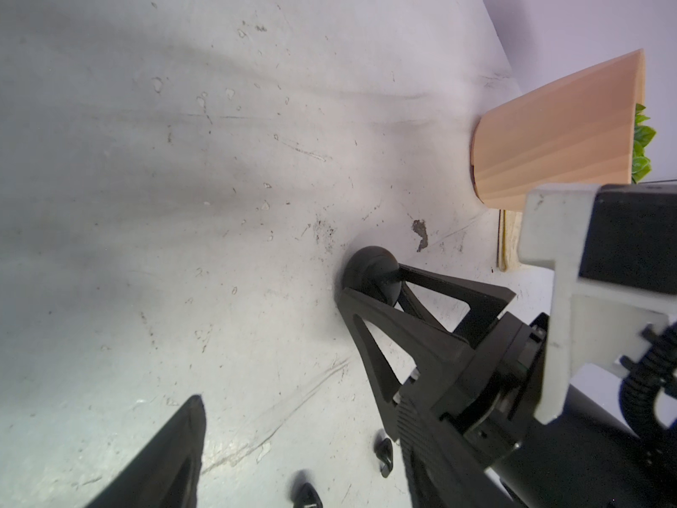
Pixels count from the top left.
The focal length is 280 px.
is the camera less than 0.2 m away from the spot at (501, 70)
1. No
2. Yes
1.

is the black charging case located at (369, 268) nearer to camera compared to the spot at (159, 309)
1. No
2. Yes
1.

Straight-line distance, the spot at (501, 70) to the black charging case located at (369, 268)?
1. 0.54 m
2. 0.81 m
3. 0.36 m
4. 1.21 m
3.

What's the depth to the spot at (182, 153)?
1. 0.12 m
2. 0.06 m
1.

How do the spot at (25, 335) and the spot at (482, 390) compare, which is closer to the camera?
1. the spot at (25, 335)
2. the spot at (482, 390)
1.

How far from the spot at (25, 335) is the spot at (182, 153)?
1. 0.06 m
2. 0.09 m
2.

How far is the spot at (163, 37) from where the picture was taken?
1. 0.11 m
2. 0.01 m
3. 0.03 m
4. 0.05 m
1.

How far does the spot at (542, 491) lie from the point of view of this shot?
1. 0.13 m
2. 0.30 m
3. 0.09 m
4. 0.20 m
1.

